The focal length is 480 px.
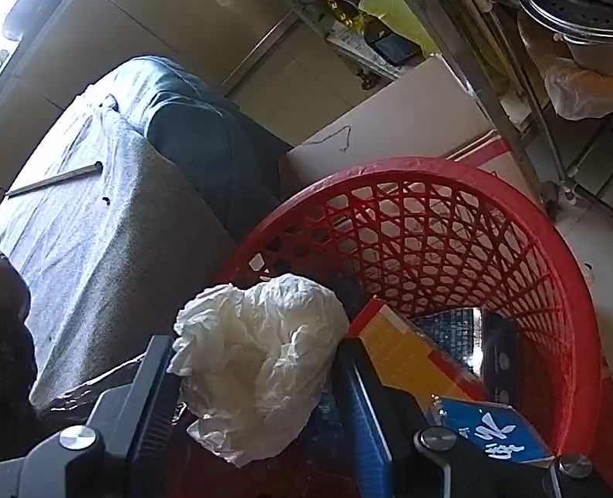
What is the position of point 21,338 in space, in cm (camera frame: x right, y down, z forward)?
(-9.8, 3.3, 14.1)

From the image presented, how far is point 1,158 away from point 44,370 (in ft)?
5.360

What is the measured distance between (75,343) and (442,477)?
26.9 centimetres

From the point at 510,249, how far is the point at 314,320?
14.2cm

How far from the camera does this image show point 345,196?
0.277m

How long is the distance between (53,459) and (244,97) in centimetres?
170.6

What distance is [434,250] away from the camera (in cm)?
28.4

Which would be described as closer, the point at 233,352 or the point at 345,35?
the point at 233,352

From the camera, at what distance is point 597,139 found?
2.207 feet

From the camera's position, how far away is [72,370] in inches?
10.47

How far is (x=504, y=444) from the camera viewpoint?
155 millimetres

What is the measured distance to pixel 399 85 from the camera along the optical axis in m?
0.468

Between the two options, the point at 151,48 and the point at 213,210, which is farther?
the point at 151,48

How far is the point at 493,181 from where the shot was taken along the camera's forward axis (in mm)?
203

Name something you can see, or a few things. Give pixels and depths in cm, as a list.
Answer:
- yellow-orange flat pack (403,351): 23.0 cm
- crumpled white plastic wad (264,358): 11.4 cm
- red basket (434,220): 26.1 cm
- blue carton (496,431): 16.7 cm

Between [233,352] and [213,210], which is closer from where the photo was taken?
[233,352]

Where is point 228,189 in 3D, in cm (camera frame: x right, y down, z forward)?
(-5.6, -4.3, 33.8)

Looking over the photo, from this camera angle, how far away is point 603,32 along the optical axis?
293 mm
